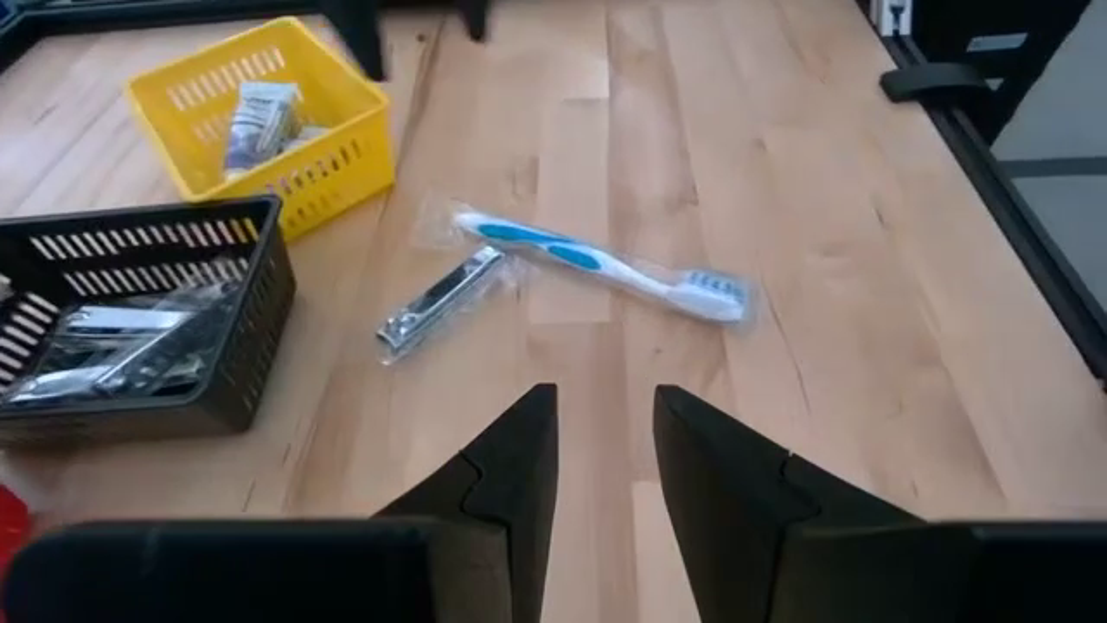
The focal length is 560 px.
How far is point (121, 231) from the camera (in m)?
0.270
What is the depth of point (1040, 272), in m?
0.264
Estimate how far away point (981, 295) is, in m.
0.260
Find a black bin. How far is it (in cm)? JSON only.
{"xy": [90, 256], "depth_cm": 28.0}
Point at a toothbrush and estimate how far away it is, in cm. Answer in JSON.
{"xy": [710, 295], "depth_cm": 25.1}
